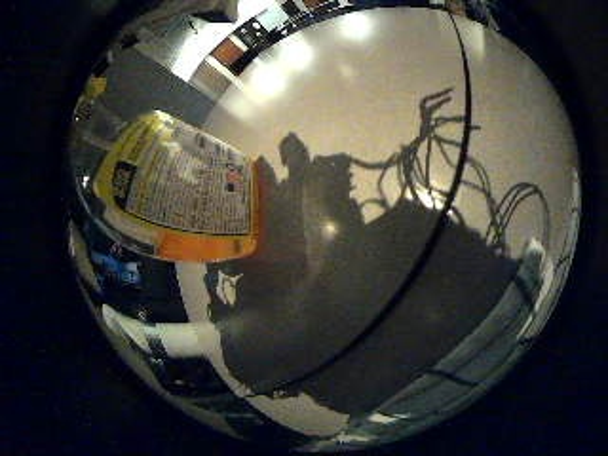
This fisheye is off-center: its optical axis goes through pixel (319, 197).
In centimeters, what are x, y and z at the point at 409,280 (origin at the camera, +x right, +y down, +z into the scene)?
(3.4, 3.5, 4.3)

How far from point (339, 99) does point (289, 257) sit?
0.111 metres

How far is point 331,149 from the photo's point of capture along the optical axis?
0.269 ft

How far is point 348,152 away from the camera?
7.6 centimetres

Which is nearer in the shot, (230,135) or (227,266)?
(227,266)

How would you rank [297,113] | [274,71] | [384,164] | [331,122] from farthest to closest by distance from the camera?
[274,71] > [297,113] > [331,122] > [384,164]

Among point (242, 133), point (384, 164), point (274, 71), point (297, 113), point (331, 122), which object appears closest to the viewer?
point (384, 164)

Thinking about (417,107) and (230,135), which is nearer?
(417,107)

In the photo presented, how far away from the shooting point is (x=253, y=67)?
37.0 cm

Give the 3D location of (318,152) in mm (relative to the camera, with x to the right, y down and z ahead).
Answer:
(-2, -23, 86)

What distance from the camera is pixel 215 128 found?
0.888ft

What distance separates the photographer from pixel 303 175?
8.5 centimetres

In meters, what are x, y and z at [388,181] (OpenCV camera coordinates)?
(0.030, -0.004, 0.061)

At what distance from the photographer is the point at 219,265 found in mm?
100

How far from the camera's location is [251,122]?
156 millimetres

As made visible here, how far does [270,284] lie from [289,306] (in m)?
0.018

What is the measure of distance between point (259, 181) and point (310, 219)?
5.7 cm

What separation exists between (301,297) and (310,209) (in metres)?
0.046

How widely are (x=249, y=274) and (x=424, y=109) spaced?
0.489ft

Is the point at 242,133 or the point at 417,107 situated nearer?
the point at 417,107

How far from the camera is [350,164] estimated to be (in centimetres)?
7.3

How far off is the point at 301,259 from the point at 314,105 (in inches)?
4.43

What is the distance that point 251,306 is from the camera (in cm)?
7.1
